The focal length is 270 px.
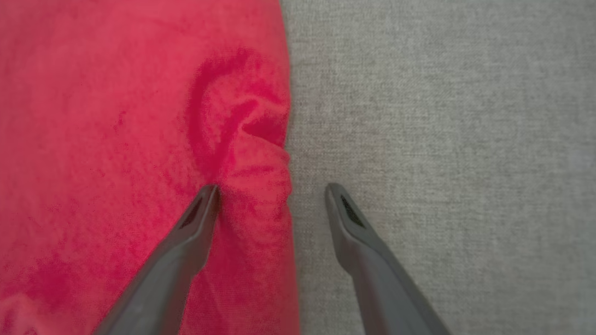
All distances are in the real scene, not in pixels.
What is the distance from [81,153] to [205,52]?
76 mm

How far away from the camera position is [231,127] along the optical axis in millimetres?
113

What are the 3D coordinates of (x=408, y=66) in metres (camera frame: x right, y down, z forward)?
(0.046, -0.042, 0.116)

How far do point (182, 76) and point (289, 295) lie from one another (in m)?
0.105

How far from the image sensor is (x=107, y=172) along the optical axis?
11.8cm

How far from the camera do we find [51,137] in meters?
0.120

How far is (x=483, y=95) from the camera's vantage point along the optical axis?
0.110 meters

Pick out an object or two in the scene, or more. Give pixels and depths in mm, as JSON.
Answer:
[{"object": "red garment", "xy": [95, 132], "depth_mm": 122}]

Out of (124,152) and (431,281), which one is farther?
(124,152)

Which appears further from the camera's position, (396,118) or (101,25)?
(101,25)

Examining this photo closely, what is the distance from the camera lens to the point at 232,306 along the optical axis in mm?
100

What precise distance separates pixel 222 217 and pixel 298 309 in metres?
0.048

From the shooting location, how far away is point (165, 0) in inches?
5.06

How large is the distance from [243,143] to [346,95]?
0.157 ft

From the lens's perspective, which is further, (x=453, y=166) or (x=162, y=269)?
(x=453, y=166)

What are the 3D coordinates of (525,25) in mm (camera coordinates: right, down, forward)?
(94, -58, 115)

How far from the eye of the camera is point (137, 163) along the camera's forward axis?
11.8 centimetres

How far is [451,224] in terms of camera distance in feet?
0.333
